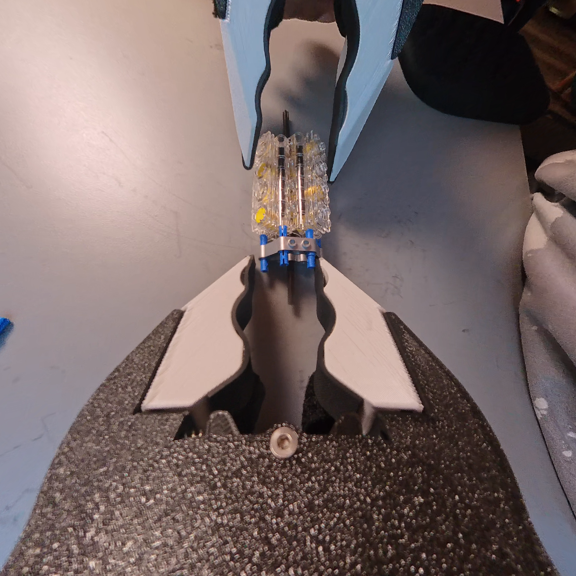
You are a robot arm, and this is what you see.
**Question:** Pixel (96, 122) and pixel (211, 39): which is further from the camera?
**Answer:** pixel (211, 39)

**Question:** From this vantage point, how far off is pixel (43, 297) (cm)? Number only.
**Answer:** 12.6

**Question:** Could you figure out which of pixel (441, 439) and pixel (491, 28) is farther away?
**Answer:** pixel (491, 28)

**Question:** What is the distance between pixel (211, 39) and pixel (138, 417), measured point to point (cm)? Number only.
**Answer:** 26.6

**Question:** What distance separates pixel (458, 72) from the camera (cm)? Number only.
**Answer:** 23.5

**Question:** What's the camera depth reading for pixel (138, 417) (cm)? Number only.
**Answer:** 6.1

